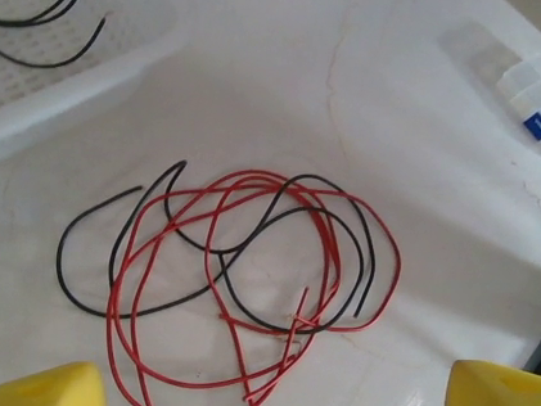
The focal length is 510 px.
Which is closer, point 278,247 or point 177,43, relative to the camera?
point 177,43

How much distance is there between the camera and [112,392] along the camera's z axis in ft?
1.070

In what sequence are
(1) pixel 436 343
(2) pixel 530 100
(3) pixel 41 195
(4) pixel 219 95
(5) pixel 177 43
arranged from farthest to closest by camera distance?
(2) pixel 530 100 → (4) pixel 219 95 → (1) pixel 436 343 → (3) pixel 41 195 → (5) pixel 177 43

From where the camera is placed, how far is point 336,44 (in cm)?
48.5

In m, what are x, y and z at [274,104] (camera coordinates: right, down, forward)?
(0.003, -0.086, 0.441)

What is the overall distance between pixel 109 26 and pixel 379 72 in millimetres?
249

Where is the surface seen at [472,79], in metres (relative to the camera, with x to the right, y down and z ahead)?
(0.206, -0.126, 0.513)

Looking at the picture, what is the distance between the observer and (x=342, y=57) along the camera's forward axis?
482mm

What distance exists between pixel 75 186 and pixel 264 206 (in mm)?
143

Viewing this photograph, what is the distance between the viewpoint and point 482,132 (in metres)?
0.489

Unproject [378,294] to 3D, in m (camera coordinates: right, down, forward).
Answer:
(0.085, 0.072, 0.398)

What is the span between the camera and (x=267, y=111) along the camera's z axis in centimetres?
43.7

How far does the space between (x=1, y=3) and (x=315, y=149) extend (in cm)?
28.3

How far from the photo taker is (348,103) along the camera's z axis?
462 millimetres

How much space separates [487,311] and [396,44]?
26.9cm

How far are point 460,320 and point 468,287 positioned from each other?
1.19 inches

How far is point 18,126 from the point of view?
0.270m

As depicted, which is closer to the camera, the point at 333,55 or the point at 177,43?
the point at 177,43

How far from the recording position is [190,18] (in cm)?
32.6

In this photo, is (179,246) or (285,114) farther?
(285,114)

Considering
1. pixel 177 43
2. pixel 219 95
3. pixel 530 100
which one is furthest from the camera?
pixel 530 100

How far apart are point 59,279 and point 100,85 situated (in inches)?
5.43

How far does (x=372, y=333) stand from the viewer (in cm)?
38.5
